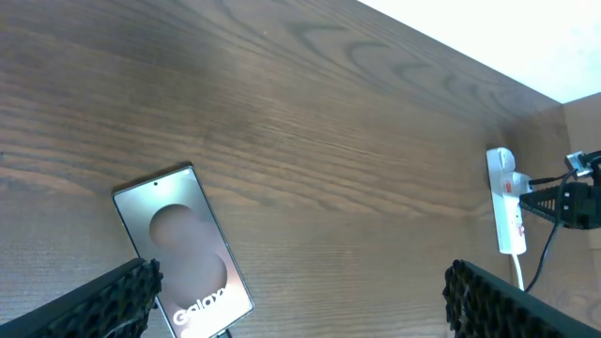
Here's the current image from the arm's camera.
1. From the camera, how far is pixel (150, 157)? (in m) No need to be exact.
0.30 meters
2. Which one is farther, camera-wise: pixel (466, 290) or pixel (84, 317)?
pixel (466, 290)
3. Pixel (579, 187) or pixel (466, 193), which one's closer?
pixel (579, 187)
